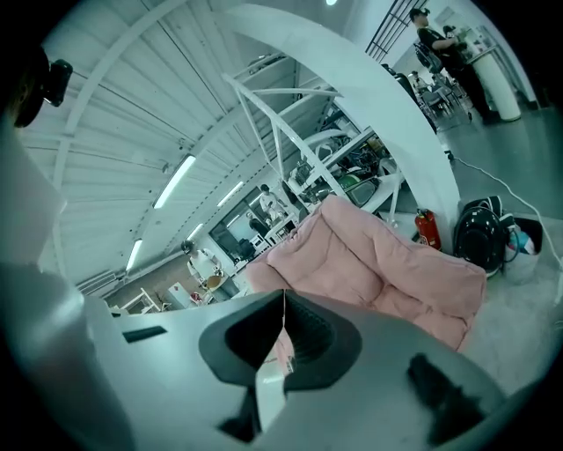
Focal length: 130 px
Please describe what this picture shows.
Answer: The picture is a tilted fisheye view of a large indoor workspace, with a gripper in the foreground, a pink padded seat beyond it, white structural beams, ceiling lights and people in the background.
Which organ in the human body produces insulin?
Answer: The pancreas
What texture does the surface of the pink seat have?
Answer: Soft, padded and creased
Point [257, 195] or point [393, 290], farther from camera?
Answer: Point [257, 195]
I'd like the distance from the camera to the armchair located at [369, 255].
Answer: About 0.51 meters
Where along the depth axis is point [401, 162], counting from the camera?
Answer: About 0.61 meters
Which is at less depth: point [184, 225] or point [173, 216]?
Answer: Point [173, 216]
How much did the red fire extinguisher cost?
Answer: The price of the fire extinguisher cannot be determined from the photo.
